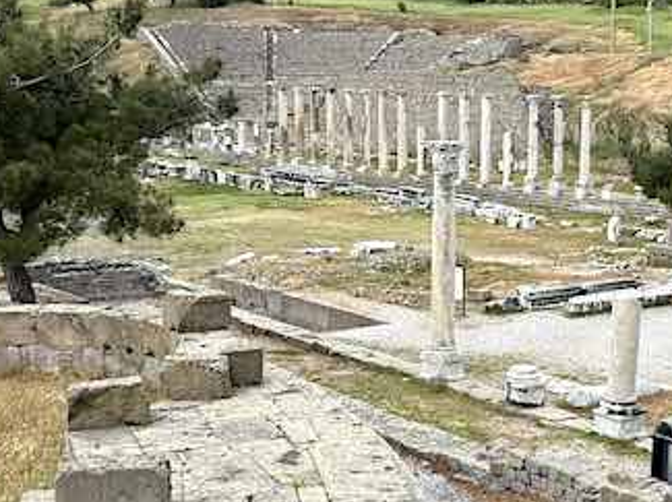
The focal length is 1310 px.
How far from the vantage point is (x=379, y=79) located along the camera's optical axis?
67.3 m

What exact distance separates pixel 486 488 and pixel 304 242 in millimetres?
20053

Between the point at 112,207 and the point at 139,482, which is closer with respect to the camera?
the point at 139,482

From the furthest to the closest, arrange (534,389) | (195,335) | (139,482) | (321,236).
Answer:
(321,236) → (534,389) → (195,335) → (139,482)

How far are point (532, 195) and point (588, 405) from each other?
82.3 feet

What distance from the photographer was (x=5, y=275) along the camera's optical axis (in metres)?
22.8

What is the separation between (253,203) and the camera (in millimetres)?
42565

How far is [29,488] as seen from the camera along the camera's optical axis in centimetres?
1077

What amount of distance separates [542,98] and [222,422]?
47.2 metres

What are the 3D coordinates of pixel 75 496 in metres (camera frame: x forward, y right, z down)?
(8.85, -1.71, 1.63)

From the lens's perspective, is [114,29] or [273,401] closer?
[273,401]

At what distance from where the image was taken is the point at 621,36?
221 ft

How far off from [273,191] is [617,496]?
34598 millimetres

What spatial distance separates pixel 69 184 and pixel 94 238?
15.6m

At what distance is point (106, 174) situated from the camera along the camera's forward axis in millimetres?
20400

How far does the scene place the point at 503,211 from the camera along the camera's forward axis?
1442 inches

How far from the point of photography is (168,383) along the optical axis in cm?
1222

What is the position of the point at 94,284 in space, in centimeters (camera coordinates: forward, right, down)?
(2594, -463, 65)

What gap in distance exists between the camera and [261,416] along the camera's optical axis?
11.5 meters

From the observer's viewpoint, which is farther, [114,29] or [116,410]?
[114,29]

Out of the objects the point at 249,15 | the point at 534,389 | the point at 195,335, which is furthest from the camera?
the point at 249,15

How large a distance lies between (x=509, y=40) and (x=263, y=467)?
58.9 m

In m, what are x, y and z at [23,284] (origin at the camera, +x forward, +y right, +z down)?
(21.75, -4.99, 0.55)
